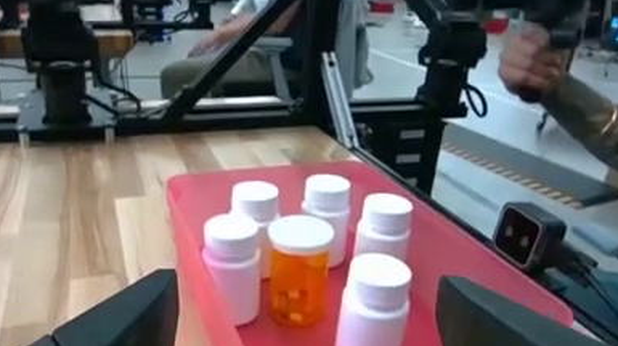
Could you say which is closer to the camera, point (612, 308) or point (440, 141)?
point (612, 308)

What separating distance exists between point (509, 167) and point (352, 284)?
342.5cm

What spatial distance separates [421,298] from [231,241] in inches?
6.58

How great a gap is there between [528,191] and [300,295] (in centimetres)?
306.7

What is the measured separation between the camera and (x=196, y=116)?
75.8cm

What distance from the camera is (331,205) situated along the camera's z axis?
1.358 ft

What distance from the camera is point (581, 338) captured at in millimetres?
78

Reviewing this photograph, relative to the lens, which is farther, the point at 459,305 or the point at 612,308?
the point at 612,308

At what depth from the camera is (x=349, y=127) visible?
759mm

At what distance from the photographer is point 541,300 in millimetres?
310

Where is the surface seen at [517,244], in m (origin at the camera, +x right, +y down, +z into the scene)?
(0.176, 0.061, 0.450)

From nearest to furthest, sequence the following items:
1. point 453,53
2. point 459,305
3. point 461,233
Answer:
point 459,305, point 461,233, point 453,53

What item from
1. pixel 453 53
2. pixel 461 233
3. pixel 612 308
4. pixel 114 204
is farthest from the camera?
pixel 453 53

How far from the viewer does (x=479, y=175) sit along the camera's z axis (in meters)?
3.300

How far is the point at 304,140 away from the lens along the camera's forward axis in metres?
0.752

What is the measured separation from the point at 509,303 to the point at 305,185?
0.353 m

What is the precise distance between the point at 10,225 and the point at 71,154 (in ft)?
0.623

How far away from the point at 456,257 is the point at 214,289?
0.183 m

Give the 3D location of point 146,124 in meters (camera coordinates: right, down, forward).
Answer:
(-0.228, -0.068, 0.722)

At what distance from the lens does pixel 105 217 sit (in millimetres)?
489

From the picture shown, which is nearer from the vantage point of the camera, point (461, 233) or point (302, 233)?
point (302, 233)

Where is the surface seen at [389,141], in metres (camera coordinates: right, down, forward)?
(0.132, -0.050, 0.886)

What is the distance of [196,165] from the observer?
632 mm
